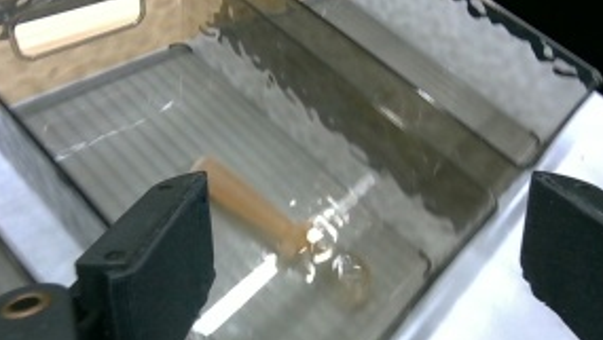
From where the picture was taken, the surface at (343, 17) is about 17.4 in away.
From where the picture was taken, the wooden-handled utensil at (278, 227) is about 10.7 in away.
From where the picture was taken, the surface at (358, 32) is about 16.9 in away.
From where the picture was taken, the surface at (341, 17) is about 17.3 in away.
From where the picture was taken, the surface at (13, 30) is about 10.8 in away.
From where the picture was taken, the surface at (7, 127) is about 9.0 in away.
